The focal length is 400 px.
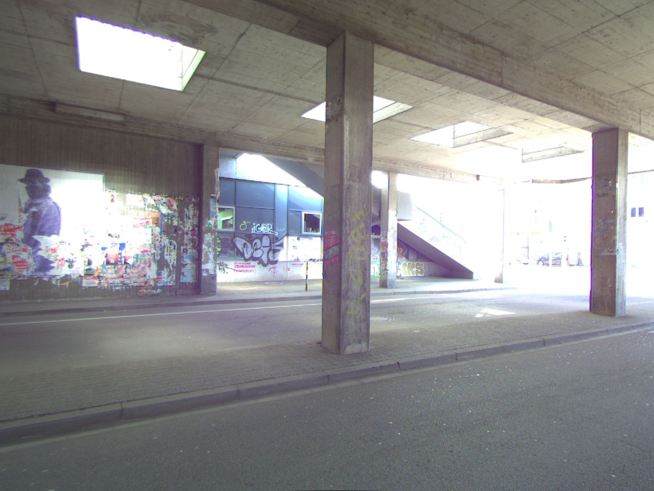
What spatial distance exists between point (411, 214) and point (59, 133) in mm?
13608

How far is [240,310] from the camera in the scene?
9.41 m

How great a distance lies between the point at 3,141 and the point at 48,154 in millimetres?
916

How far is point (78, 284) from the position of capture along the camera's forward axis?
11.0 metres

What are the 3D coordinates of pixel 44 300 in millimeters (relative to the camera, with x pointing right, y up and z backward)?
(-7010, -1311, -10229)

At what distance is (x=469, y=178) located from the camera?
18.3 m

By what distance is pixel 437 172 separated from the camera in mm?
17179

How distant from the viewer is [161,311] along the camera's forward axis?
936 cm

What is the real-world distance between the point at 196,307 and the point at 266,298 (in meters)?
2.49

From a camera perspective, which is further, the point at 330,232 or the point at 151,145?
the point at 151,145

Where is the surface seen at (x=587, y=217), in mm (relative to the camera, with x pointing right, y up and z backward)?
(6161, 643, -9295)

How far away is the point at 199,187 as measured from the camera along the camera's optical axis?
40.6 feet

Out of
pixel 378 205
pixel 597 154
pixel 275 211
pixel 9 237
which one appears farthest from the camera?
pixel 275 211

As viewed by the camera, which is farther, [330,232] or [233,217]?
[233,217]

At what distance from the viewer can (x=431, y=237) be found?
19.5 metres

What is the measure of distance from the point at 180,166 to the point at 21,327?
6192 mm

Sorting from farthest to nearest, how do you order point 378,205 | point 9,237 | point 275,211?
point 275,211 > point 378,205 > point 9,237

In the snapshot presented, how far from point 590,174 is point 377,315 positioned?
19.3 feet

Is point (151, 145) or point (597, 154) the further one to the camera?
point (151, 145)

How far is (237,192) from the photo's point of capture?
16.6m

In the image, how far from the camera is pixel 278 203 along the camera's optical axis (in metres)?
17.5

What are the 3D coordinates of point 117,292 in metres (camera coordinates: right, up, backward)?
(-5.84, -1.26, -11.47)

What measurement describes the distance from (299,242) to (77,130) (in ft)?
30.5
